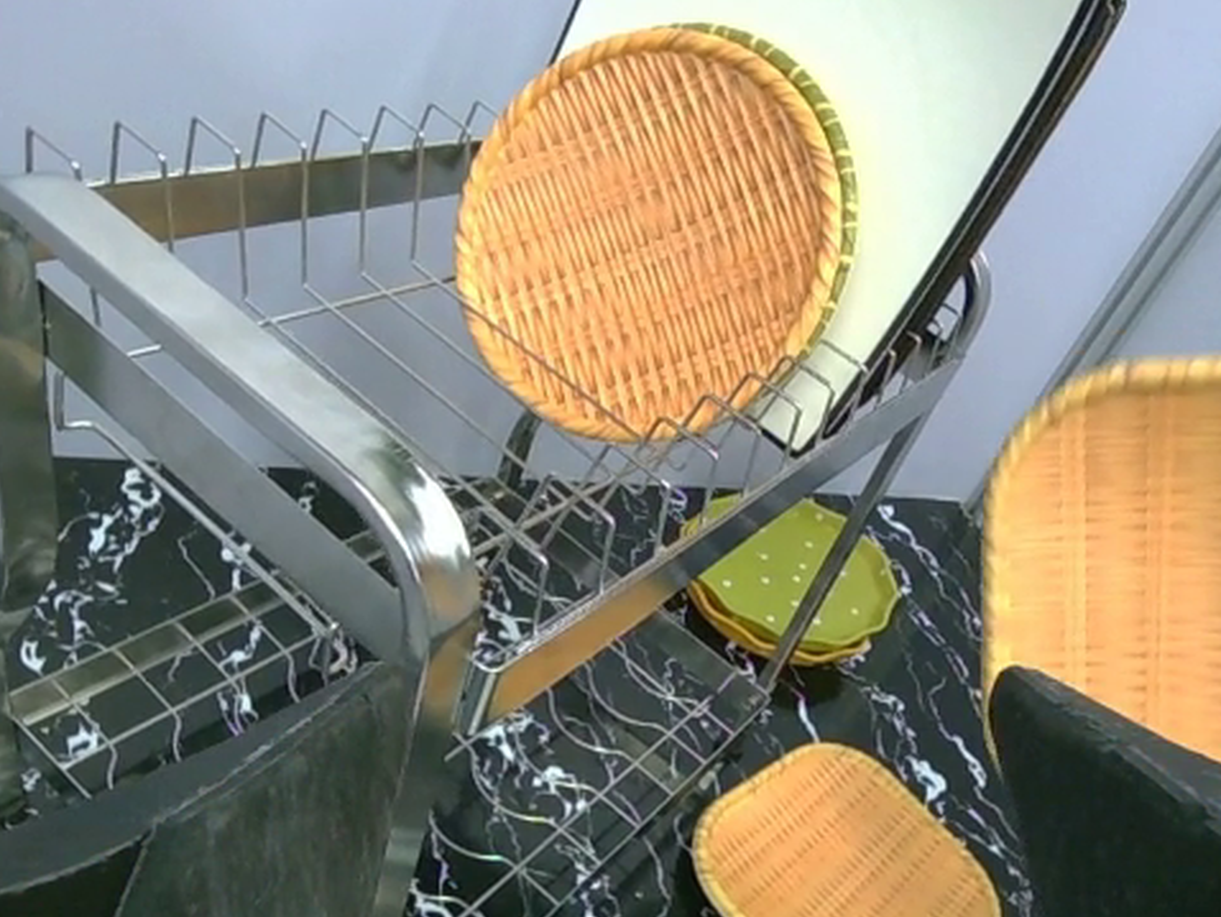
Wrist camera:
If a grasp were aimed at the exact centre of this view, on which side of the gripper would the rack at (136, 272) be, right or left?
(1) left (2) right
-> (1)
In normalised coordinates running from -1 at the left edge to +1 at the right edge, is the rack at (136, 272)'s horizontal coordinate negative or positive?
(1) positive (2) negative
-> (2)
